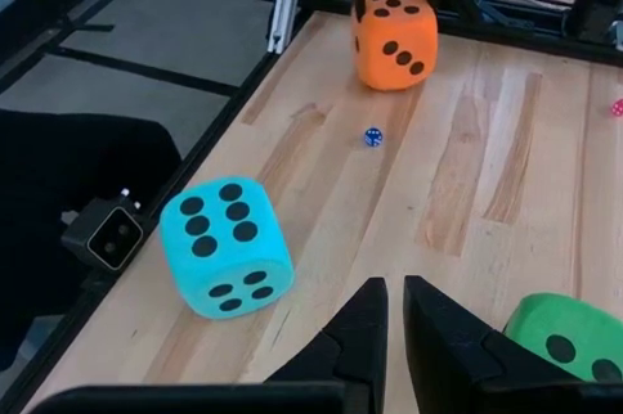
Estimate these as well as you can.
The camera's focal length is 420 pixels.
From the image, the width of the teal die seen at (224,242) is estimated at 7.7 cm.
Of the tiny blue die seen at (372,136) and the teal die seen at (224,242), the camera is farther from the tiny blue die.
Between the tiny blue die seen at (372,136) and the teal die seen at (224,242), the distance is 21.2 cm.
